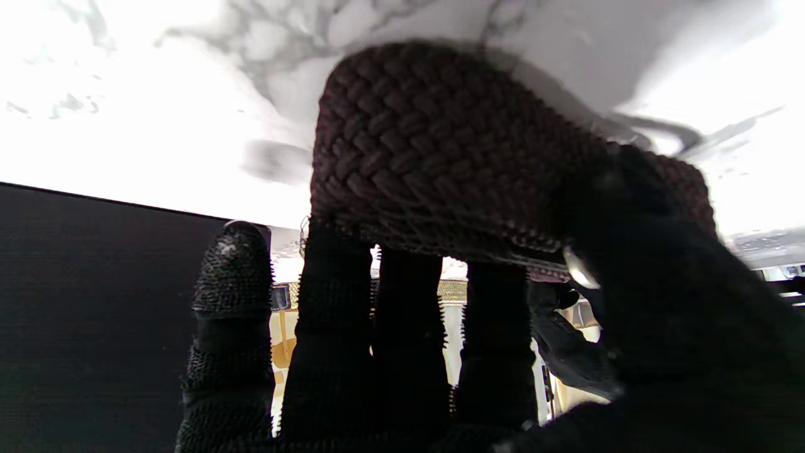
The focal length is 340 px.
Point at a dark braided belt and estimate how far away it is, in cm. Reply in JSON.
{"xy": [448, 156], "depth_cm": 6.5}
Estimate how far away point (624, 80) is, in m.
0.086
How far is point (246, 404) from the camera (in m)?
0.095
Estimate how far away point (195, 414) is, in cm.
9.0
